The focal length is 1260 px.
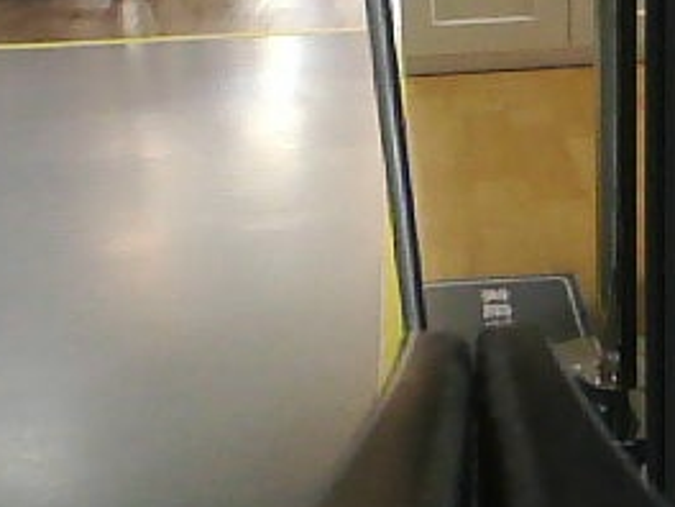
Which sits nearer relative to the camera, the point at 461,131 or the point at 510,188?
the point at 510,188

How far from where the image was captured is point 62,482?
190.0cm

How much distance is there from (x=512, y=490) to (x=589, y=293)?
223.3 cm

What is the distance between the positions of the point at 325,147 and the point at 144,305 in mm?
865

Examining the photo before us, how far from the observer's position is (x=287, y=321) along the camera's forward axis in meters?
2.284

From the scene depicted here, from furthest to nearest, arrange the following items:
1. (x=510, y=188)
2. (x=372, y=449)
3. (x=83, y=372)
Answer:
(x=510, y=188)
(x=83, y=372)
(x=372, y=449)

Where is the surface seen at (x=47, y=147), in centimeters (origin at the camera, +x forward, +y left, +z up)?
(333.2, 73.8, 27.7)

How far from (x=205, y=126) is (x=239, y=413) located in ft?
4.896

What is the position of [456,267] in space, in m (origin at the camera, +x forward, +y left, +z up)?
(2.461, -0.229, -0.028)

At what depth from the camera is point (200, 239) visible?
2668mm

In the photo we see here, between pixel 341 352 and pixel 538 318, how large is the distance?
35.1 centimetres

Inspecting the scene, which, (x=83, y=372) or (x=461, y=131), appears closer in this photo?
(x=83, y=372)

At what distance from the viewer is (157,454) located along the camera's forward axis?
193.6cm

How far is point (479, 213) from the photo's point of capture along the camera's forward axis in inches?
106.25

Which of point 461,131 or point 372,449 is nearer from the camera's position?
point 372,449

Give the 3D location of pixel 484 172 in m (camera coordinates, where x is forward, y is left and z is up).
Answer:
(2.911, -0.338, 0.184)

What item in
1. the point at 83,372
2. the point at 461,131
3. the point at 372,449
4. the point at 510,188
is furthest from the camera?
the point at 461,131

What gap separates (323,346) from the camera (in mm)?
2186

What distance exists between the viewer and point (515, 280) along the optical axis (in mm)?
2376

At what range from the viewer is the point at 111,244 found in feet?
8.856

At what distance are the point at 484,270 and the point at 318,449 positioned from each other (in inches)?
26.05

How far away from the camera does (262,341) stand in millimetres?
2221

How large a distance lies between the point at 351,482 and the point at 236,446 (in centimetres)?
186.5
